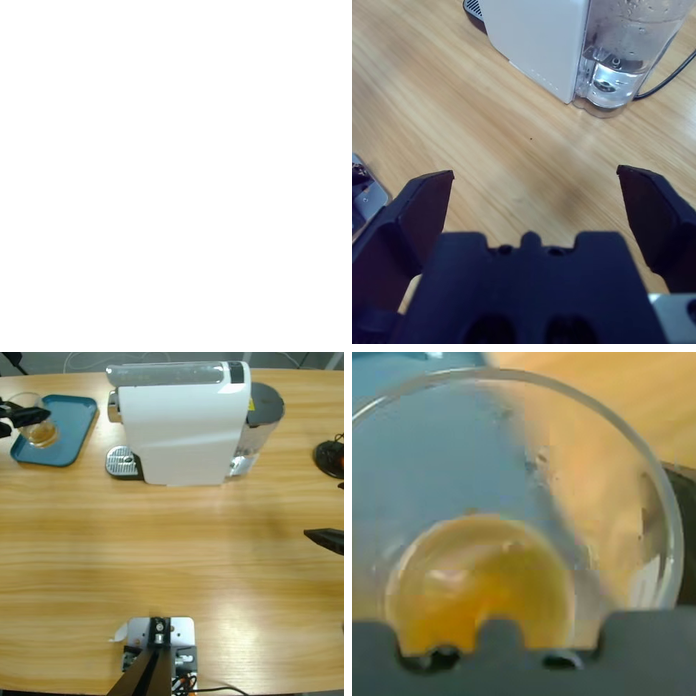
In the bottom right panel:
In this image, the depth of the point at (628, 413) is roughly 28.3 cm.
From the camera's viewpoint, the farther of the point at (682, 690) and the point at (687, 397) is the point at (687, 397).
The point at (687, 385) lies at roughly 29.7 cm from the camera.
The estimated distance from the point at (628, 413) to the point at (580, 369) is 4.2 cm.
